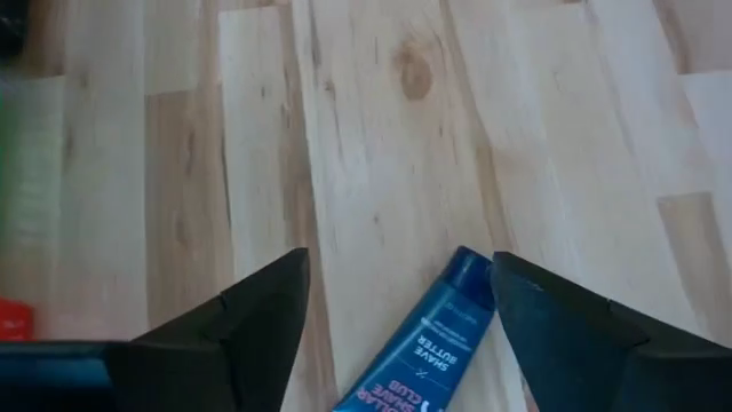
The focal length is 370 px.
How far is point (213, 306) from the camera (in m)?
0.07
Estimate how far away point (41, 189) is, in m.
0.19
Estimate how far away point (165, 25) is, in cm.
21.7
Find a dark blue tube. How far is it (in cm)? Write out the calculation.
Position in the image: (426, 345)
Opposite edges: (400, 327), (462, 376)
Apparent size = √((462 − 400)² + (376 − 327)²) = 79 px
Physical size ≈ 3.4 cm
Distance from the camera = focal length × physical size / apparent size = 370 × 3.4 / 79 = 15.9 cm
